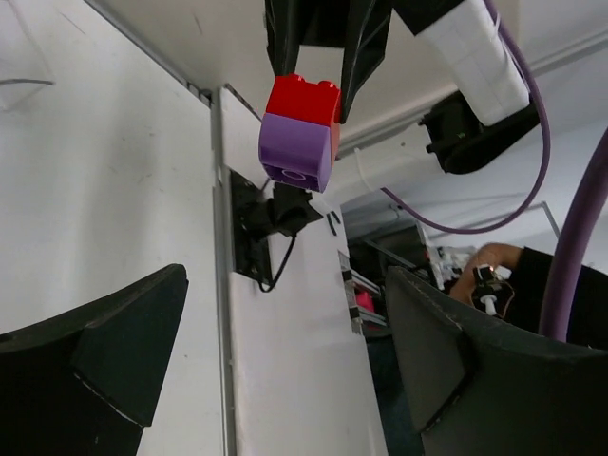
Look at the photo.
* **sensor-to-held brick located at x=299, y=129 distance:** 17.3 centimetres
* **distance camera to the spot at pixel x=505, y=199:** 298.9 centimetres
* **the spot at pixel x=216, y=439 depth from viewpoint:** 45.7 centimetres
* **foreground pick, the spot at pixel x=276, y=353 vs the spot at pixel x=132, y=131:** the spot at pixel x=132, y=131
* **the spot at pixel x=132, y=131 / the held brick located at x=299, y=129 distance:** 40.1 centimetres
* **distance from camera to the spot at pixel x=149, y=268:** 45.0 centimetres
